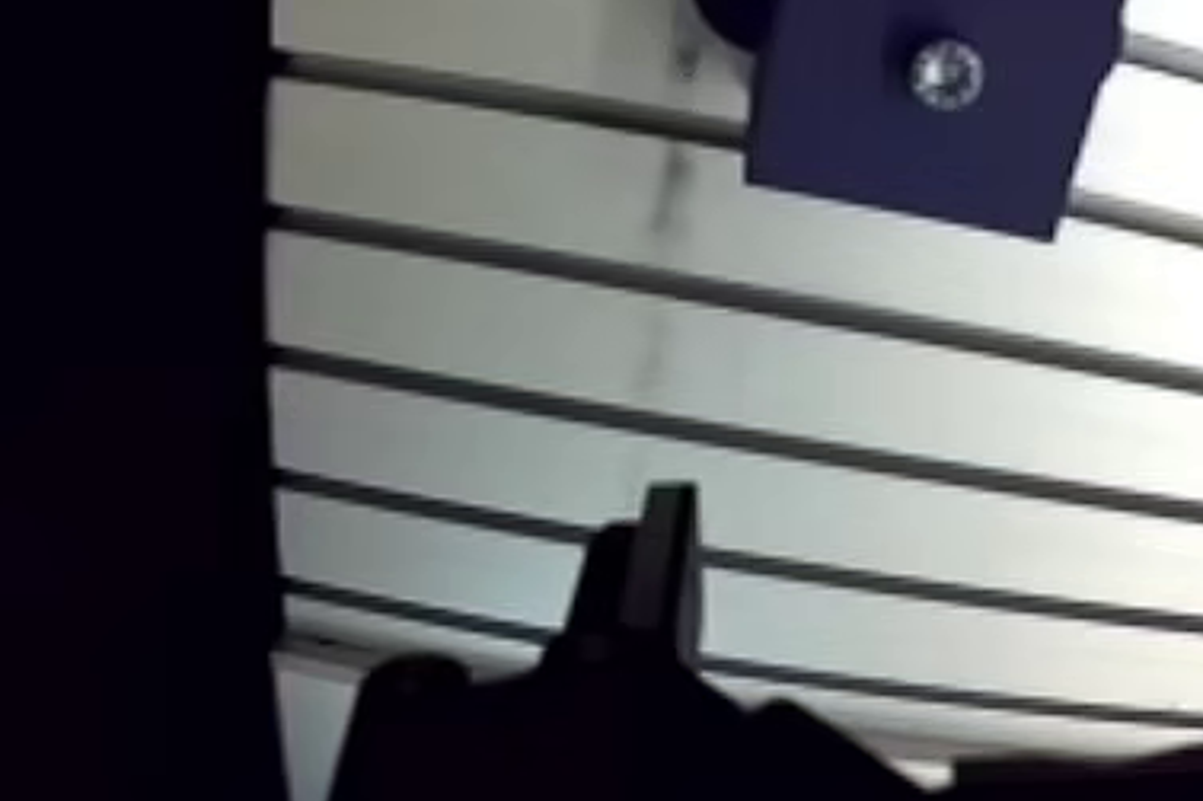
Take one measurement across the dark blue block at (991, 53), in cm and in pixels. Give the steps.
Physical size ≈ 7.6 cm
Edge pixels: (774, 11), (1109, 76)
Apparent size = √((1109 − 774)² + (76 − 11)²) = 341 px
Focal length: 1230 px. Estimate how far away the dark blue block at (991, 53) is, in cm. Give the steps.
Depth = focal length × physical size ÷ apparent size = 1230 × 7.6 ÷ 341 = 27.4 cm
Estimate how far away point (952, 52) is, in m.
0.255
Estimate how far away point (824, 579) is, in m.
0.426
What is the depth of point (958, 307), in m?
0.371
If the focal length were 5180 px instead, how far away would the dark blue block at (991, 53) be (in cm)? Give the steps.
Depth = focal length × physical size ÷ apparent size = 5180 × 7.6 ÷ 341 = 115.4 cm
